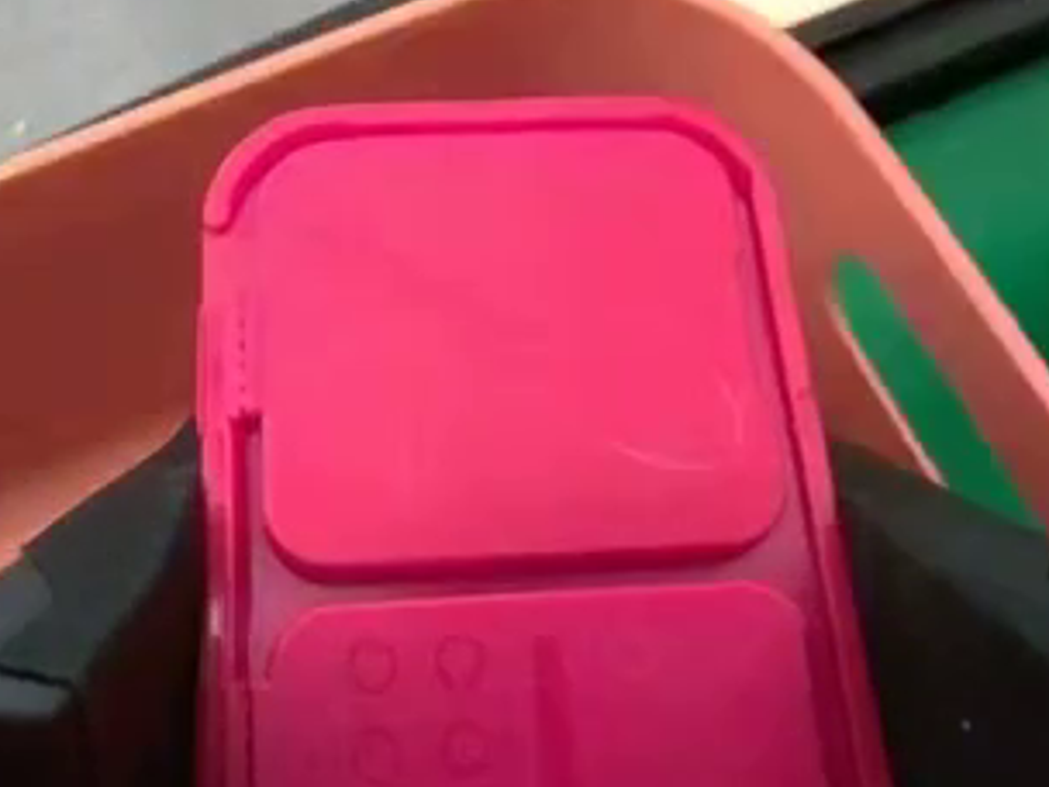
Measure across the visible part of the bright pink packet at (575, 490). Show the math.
Physical size ≈ 4.9 cm
Edges: (201, 490), (833, 490)
Size in pixels = 833 - 201 = 632 px
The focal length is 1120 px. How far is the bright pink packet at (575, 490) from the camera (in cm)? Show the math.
Distance = focal length * physical size / size in pixels = 1120 * 4.9 / 632 = 8.7 cm
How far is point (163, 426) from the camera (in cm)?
20.5
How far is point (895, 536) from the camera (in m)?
0.078
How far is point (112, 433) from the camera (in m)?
0.203
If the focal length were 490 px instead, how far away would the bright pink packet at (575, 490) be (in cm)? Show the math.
Distance = focal length * physical size / size in pixels = 490 * 4.9 / 632 = 3.8 cm
